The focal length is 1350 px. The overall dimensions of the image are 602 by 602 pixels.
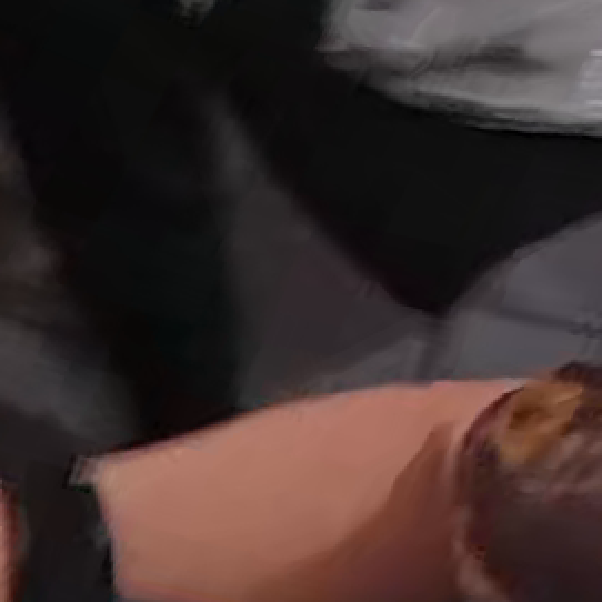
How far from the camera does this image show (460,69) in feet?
3.805

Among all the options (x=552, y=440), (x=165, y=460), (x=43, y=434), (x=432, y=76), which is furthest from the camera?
(x=43, y=434)

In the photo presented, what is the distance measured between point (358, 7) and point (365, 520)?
2.473 feet

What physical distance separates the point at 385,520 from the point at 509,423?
68mm

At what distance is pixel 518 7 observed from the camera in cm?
114.5

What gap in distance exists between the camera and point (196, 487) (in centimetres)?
50.2

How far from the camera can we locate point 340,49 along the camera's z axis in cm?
117.9

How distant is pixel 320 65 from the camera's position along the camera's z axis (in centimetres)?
117.1

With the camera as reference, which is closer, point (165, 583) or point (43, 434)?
point (165, 583)

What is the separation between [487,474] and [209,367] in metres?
0.906

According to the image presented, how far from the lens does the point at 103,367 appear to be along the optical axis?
1.351 m

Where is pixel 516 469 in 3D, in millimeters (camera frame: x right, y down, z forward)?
(71, 56, 458)

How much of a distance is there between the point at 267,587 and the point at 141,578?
47 mm

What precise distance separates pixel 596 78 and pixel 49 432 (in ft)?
2.135

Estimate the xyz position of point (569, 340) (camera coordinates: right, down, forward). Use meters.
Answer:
(0.309, 0.045, 1.595)

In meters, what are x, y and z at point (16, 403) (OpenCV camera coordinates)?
(-0.292, 0.105, 1.374)

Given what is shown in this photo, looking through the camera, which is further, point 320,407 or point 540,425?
point 320,407

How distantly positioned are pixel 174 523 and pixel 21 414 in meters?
0.915

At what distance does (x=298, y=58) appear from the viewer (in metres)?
1.162

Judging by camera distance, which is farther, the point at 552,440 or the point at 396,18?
the point at 396,18

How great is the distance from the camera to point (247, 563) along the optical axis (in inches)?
19.77

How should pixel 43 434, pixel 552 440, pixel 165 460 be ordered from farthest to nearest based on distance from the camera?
1. pixel 43 434
2. pixel 165 460
3. pixel 552 440

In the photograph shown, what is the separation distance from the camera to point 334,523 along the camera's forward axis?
0.507 meters
